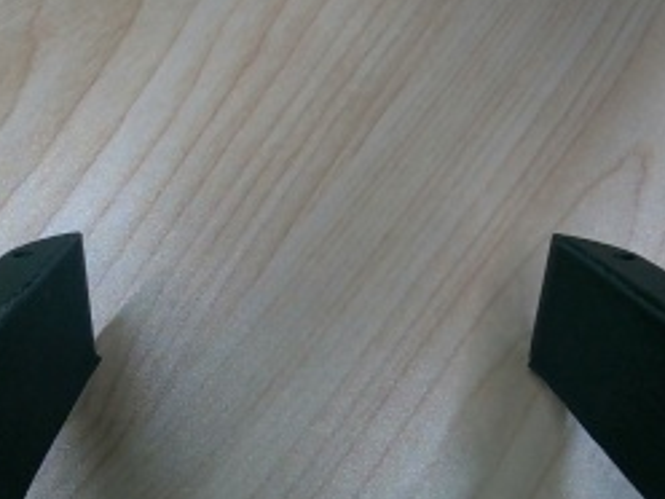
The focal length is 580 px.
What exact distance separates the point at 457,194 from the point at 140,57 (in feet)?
0.25

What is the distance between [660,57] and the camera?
145 millimetres

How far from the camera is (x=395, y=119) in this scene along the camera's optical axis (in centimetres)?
12.9

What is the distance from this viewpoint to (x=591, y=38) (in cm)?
14.5

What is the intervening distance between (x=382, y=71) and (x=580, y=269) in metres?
0.07

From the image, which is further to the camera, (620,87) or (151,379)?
(620,87)

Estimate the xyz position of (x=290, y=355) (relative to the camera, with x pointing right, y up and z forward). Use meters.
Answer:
(-0.008, -0.019, 0.102)

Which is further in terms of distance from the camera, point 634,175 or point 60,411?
point 634,175

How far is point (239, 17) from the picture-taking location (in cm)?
13.8

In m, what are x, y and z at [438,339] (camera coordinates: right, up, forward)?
(0.019, -0.016, 0.107)

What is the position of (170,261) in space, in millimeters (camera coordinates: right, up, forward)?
(-31, -2, 108)

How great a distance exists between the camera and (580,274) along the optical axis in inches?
3.31

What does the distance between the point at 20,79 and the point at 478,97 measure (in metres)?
0.10

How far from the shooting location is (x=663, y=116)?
136 mm

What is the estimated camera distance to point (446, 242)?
4.56 inches

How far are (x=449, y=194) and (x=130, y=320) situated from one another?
0.220ft

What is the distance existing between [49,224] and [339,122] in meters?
0.06

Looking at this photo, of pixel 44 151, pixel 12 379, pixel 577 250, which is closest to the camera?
pixel 12 379

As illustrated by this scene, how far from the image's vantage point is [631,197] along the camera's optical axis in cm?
12.5

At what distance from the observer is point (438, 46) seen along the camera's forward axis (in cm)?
14.0

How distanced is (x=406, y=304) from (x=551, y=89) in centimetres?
6.4

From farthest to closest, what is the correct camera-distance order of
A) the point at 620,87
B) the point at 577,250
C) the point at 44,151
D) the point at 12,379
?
the point at 620,87 → the point at 44,151 → the point at 577,250 → the point at 12,379

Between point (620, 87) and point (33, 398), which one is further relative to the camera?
point (620, 87)
